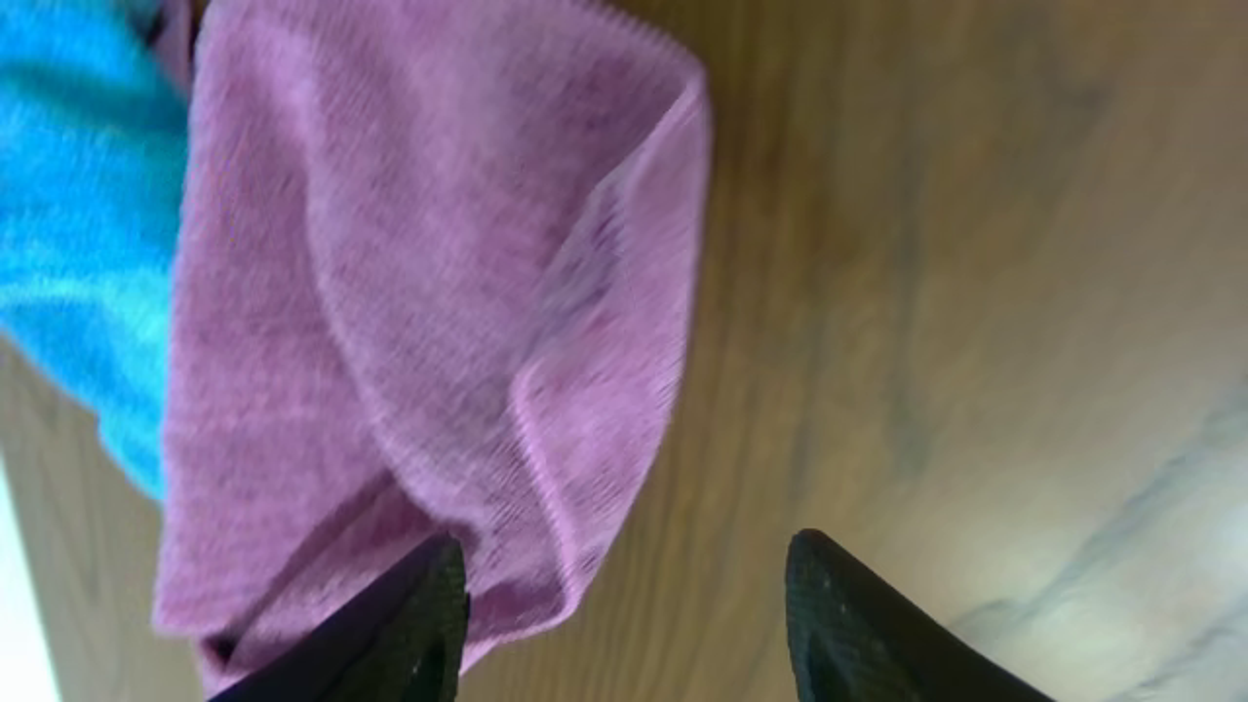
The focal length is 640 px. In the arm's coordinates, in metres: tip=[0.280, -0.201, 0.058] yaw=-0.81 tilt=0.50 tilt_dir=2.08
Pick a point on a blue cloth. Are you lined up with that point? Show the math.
Blue cloth: at (92, 106)
Going straight down, the gripper lands at: (756, 414)
Gap right in the picture ≈ -0.173 m
Gap up in the picture ≈ 0.072 m
Picture right, in the arm's axes = (cos(yaw), sin(yaw)) = (cos(-0.81), sin(-0.81)) = (0.689, -0.724)
Picture up, in the arm's axes = (-sin(yaw), cos(yaw)) = (0.724, 0.689)
Move = gap right * picture right + gap up * picture up = -0.173 * (0.689, -0.724) + 0.072 * (0.724, 0.689) = (-0.067, 0.175) m
Goal = tip + move = (0.280, -0.201) + (-0.067, 0.175) = (0.213, -0.026) m
Length of the move = sqrt((-0.067)^2 + 0.175^2) = 0.187 m
Lined up (within 0.02 m)? 0.187 >= 0.02, so no
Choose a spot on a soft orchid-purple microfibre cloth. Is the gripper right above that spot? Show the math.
Soft orchid-purple microfibre cloth: at (435, 264)
Going straight down, the gripper lands at: (756, 414)
Gap right in the picture ≈ -0.086 m
Gap up in the picture ≈ 0.031 m
Picture right, in the arm's axes = (cos(yaw), sin(yaw)) = (cos(-0.81), sin(-0.81)) = (0.689, -0.724)
Picture up, in the arm's axes = (-sin(yaw), cos(yaw)) = (0.724, 0.689)
Move = gap right * picture right + gap up * picture up = -0.086 * (0.689, -0.724) + 0.031 * (0.724, 0.689) = (-0.037, 0.084) m
Goal = tip + move = (0.280, -0.201) + (-0.037, 0.084) = (0.243, -0.117) m
Length of the move = sqrt((-0.037)^2 + 0.084^2) = 0.092 m
Lined up (within 0.02 m)? 0.092 >= 0.02, so no
